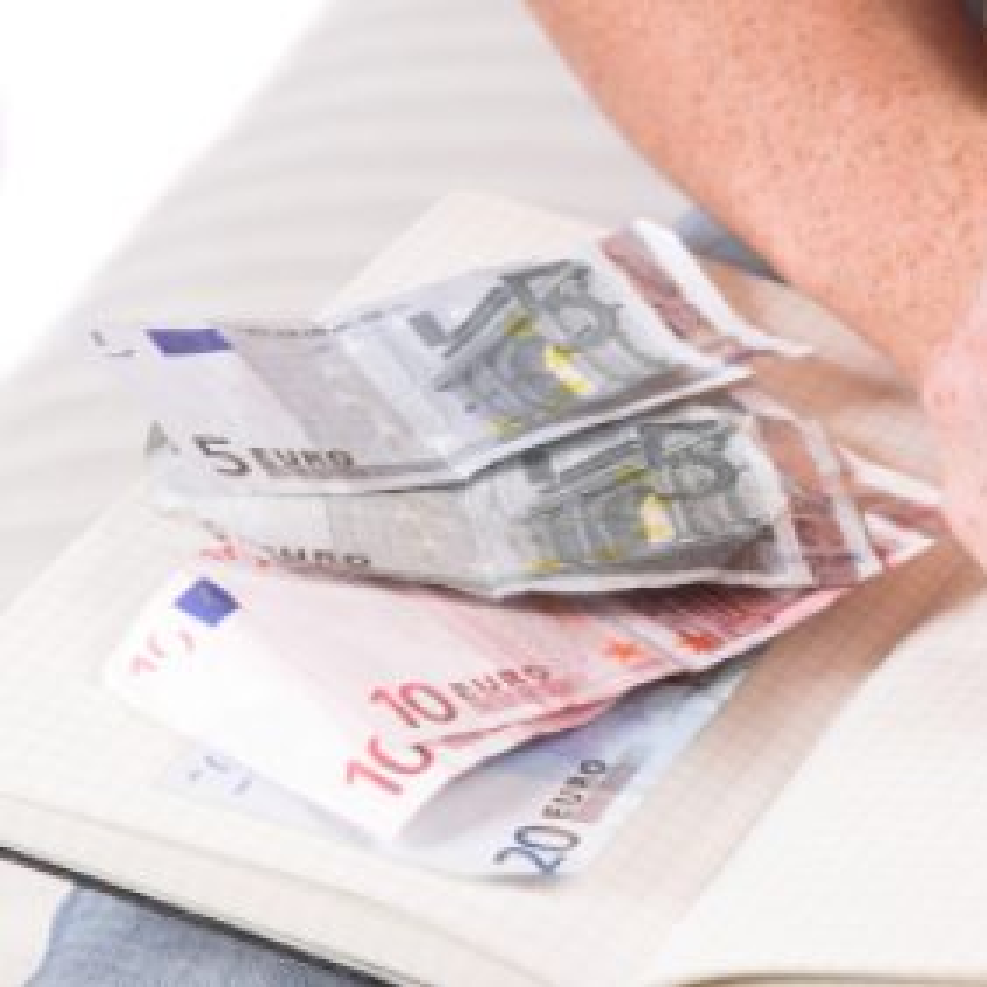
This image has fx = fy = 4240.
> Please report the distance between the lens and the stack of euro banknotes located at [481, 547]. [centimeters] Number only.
64
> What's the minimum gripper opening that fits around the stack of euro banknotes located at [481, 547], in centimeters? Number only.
12
